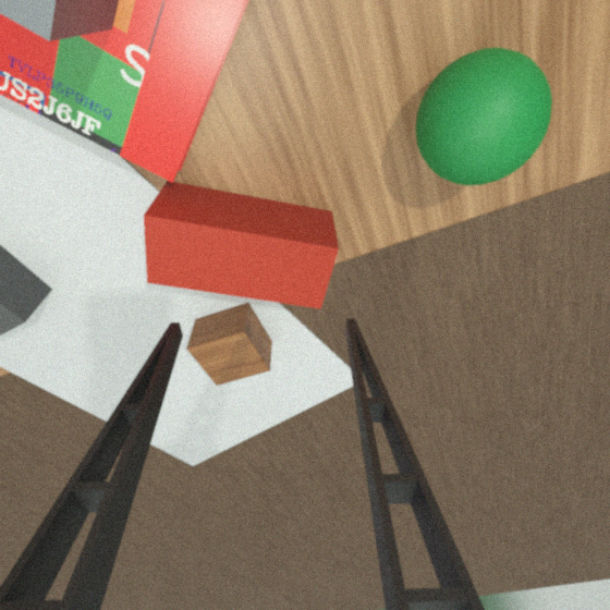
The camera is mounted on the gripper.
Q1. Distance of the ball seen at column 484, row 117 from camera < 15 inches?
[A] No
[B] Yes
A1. B

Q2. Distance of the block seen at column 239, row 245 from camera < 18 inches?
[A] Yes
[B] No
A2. A

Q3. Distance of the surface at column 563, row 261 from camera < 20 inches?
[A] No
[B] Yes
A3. A

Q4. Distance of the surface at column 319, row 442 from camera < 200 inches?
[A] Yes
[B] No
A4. A

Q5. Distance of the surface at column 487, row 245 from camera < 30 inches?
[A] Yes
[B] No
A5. B

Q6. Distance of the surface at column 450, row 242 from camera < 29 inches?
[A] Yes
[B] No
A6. B

